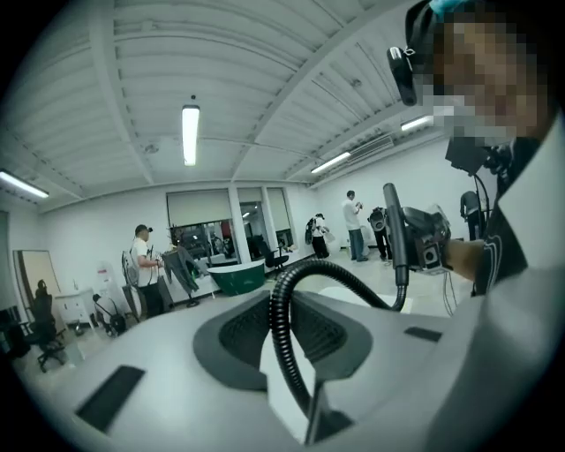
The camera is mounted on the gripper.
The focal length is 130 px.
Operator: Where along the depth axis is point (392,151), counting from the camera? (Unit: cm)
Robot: about 233.5 cm
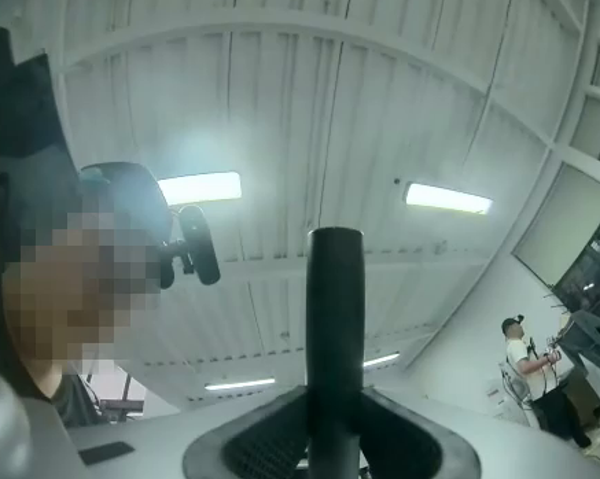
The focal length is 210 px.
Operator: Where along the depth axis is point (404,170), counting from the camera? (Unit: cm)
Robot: about 162.3 cm
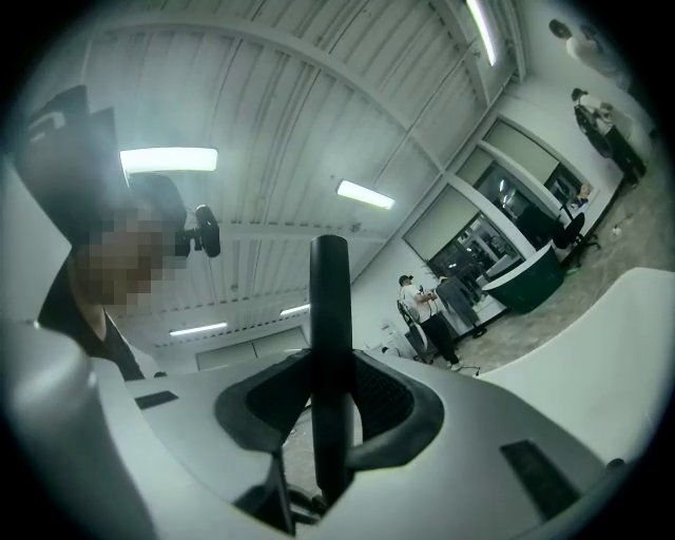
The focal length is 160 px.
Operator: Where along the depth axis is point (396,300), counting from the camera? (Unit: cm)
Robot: about 338.0 cm
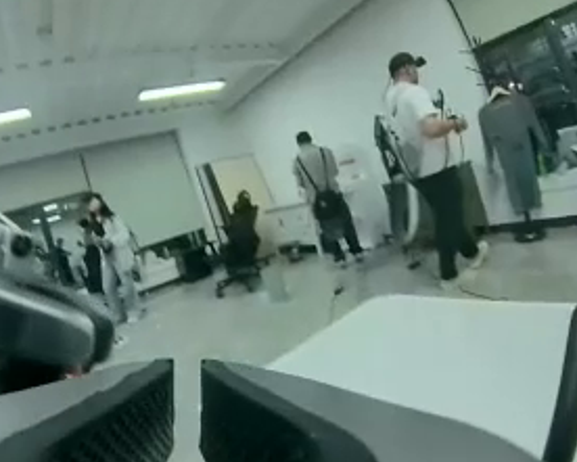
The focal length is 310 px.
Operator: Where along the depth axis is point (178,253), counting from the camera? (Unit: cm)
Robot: about 440.6 cm
